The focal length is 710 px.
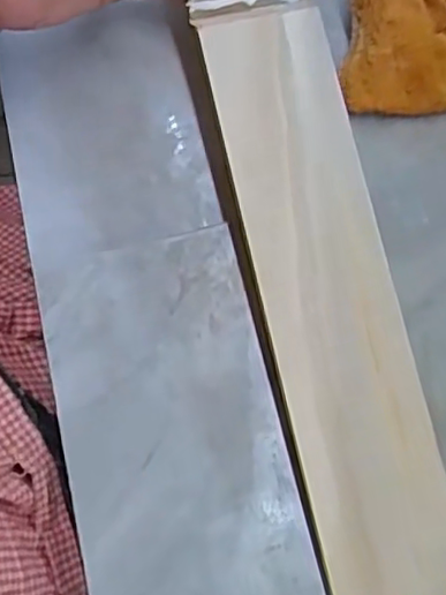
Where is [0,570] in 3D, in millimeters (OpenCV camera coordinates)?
(-86, 105, 281)

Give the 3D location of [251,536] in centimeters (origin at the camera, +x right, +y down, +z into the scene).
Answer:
(1.1, 10.0, 31.4)

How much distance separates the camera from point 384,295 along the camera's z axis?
0.999 ft

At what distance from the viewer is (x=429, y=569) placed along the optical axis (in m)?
0.301

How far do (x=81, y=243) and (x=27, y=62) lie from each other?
0.380ft

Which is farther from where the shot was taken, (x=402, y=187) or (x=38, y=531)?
(x=402, y=187)

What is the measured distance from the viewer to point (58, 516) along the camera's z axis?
329mm

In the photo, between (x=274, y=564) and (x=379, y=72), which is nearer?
(x=274, y=564)

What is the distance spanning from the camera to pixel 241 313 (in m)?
0.333

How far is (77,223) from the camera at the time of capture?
34.3cm

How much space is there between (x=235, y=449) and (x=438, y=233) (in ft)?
0.456

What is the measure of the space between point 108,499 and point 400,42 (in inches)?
9.98

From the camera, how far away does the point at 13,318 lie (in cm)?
36.4

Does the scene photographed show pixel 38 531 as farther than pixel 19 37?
No

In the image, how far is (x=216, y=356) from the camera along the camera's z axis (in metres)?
0.329

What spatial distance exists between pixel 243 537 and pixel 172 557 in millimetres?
31

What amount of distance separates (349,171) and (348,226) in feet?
0.079

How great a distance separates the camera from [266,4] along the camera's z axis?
0.317 meters

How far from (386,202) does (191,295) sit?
0.343 ft

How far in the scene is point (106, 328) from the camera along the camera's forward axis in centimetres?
33.0

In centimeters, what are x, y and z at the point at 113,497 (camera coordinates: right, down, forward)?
(-4.8, 8.6, 31.6)
